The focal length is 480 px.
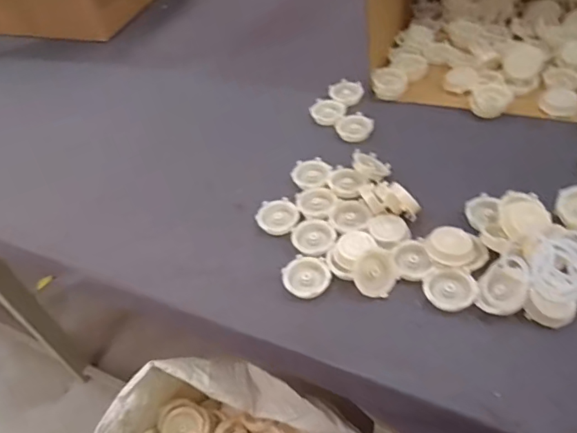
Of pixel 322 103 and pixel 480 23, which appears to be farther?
pixel 480 23

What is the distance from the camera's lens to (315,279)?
0.608 metres

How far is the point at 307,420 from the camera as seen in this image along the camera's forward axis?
2.170 ft

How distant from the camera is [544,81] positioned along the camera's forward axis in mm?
823

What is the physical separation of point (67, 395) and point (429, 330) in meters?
1.103

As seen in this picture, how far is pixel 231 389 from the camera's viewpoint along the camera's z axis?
2.214ft

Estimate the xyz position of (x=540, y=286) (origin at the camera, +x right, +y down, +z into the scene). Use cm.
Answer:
(27.4, 7.6, 52.6)

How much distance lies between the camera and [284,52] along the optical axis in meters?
1.480

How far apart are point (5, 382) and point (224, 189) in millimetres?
1031

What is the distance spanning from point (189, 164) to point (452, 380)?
0.514 metres

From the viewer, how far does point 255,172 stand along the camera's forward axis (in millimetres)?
768

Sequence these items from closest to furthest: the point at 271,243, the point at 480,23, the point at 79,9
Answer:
the point at 271,243 → the point at 480,23 → the point at 79,9

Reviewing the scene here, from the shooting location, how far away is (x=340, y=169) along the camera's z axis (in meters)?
0.715

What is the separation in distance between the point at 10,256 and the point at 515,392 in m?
0.732

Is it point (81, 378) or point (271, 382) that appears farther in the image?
point (81, 378)

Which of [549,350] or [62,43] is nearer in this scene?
[549,350]

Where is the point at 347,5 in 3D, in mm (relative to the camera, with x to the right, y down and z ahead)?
(154, -550, 1250)

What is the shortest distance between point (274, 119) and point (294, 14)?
0.685m

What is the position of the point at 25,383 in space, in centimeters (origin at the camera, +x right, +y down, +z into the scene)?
(-72.9, 46.1, 131.2)

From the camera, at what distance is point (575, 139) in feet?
2.487

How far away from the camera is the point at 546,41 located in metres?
0.902

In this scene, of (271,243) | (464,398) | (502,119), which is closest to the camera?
(464,398)

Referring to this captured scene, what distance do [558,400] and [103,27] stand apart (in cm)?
113.3
